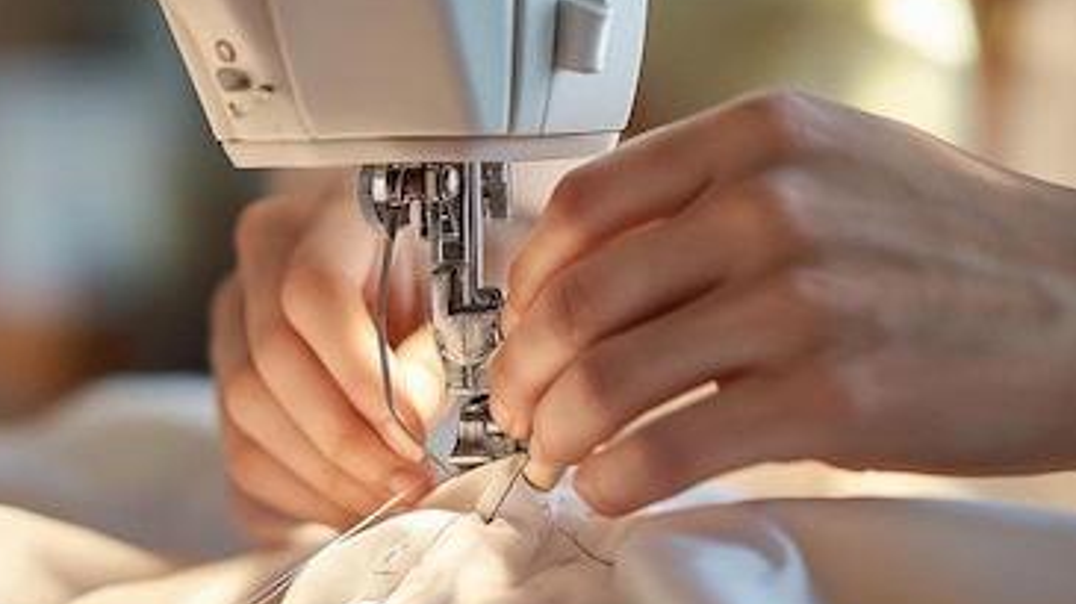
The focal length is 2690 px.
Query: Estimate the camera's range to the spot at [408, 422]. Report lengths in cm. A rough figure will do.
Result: About 57 centimetres
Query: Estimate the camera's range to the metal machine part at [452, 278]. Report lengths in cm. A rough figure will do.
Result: About 53 centimetres
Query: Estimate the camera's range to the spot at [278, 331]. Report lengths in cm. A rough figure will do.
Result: About 60 centimetres
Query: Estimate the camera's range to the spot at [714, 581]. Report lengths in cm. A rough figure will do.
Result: About 46 centimetres
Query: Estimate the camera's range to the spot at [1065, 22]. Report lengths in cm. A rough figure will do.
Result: About 79 centimetres
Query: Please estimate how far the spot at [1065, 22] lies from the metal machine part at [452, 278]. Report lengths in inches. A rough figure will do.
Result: About 13 inches
